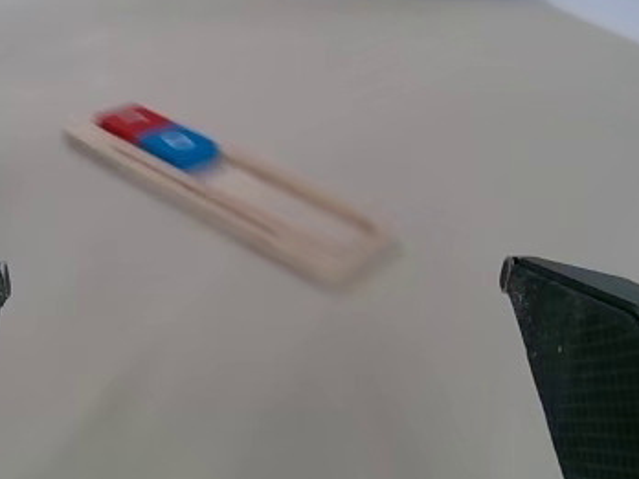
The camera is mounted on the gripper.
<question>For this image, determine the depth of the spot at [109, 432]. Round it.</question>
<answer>Approx. 21cm</answer>
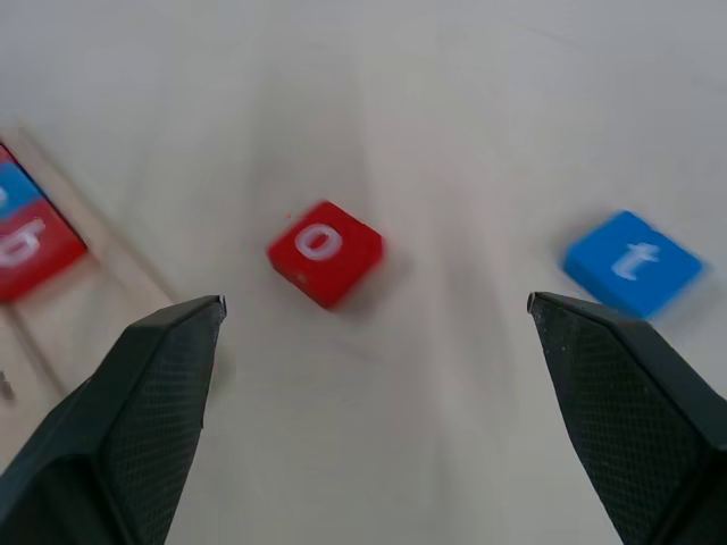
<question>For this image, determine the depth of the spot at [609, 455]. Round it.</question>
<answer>Approx. 7cm</answer>
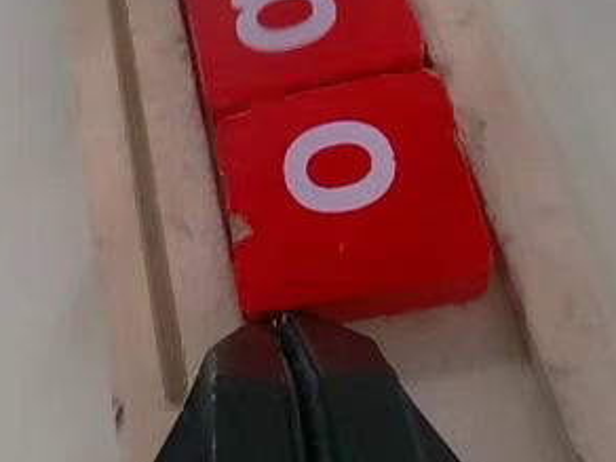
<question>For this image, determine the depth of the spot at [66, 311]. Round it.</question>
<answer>Approx. 12cm</answer>
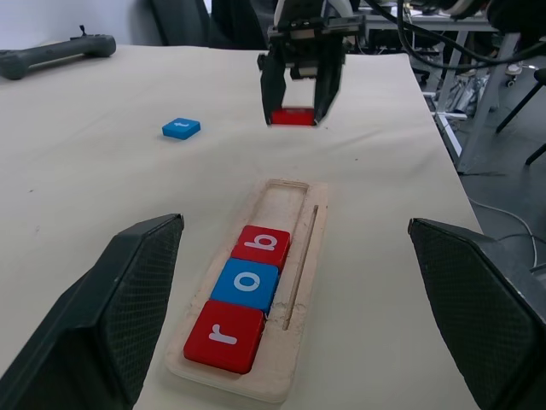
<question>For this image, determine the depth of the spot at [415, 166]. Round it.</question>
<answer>Approx. 29cm</answer>
